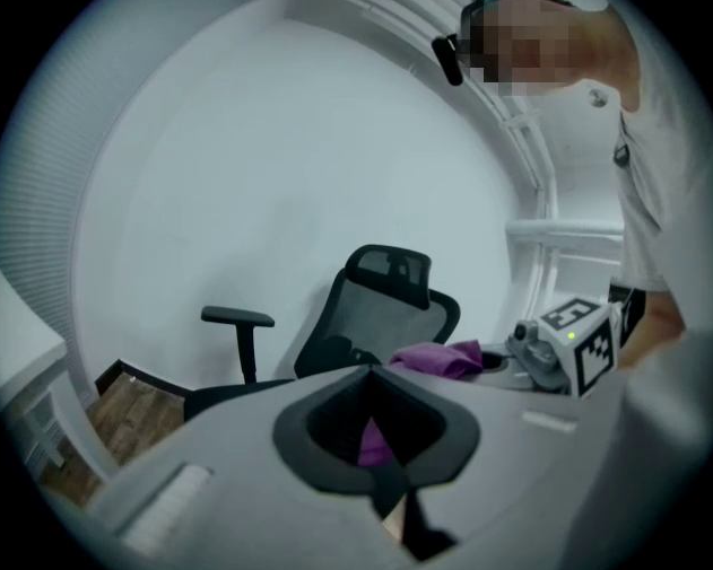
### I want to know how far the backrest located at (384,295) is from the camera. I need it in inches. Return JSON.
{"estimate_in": 23.4}

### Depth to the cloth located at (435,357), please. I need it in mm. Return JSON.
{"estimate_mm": 146}

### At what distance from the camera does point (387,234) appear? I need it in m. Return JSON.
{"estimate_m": 0.946}

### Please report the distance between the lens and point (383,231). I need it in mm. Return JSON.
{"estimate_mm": 936}

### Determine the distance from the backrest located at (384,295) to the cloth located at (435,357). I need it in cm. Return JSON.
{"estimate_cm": 45.0}

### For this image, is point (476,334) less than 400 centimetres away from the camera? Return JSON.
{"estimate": true}

